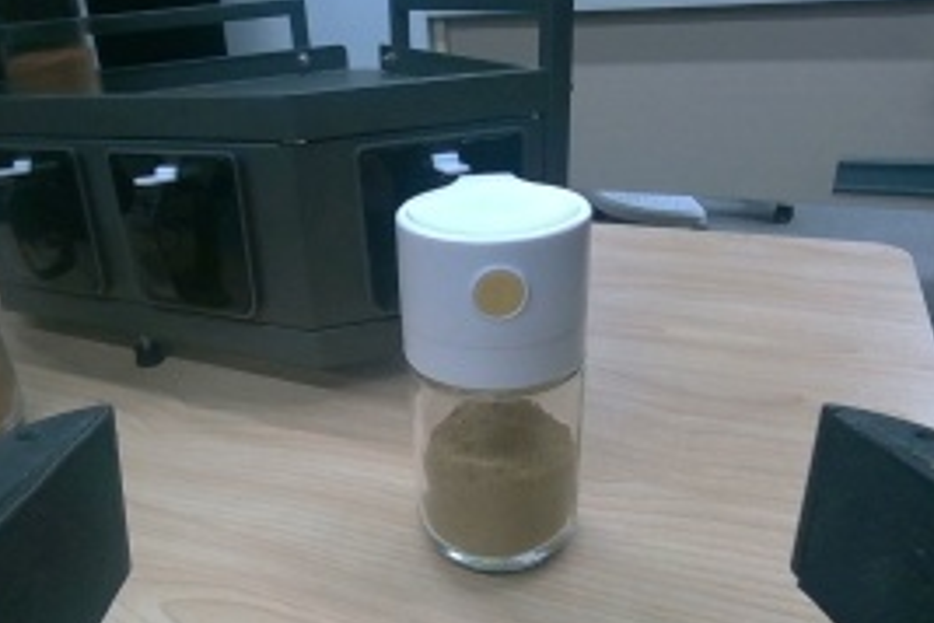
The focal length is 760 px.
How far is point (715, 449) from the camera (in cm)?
35.0
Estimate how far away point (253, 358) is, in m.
0.472
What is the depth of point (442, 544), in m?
0.294
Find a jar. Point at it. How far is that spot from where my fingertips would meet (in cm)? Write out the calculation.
Where the fingertips would meet: at (454, 430), depth: about 11.2 cm
Jar: at (491, 232), depth: about 22.6 cm
Forward = object depth - fingertip depth = 22.6 - 11.2 = 11.4 cm
Right of the fingertips: about 2.0 cm
Down from the fingertips: about -5.2 cm
Distance = sqrt(forward^2 + right^2 + down^2) = sqrt(11.4^2 + 2.0^2 + (-5.2)^2) = 12.7 cm
